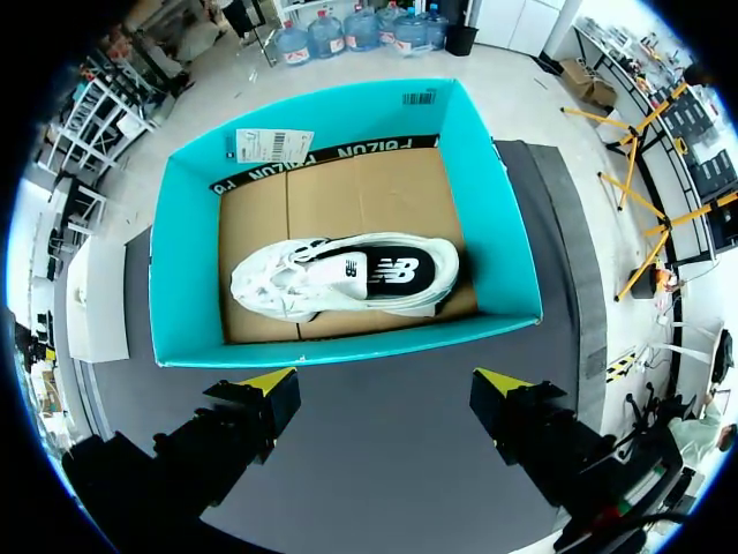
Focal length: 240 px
Along the viewing direction, how far away is the surface at (336,418) in centimetres?
~31.3 cm.
What's nearer the camera in this picture, the surface at (225,276) or the surface at (273,122)?
The surface at (273,122).
Straight-line distance, the surface at (336,418) to the surface at (225,276) in centimetres?
~28.3 cm.
farther from camera: the surface at (375,88) or the surface at (502,154)?
The surface at (502,154).
camera to the surface at (384,211) distance pls
(in centimetres)
~34.0 cm.
What's the distance from my viewpoint to the surface at (367,420) in centimetres?
~31.2 cm.
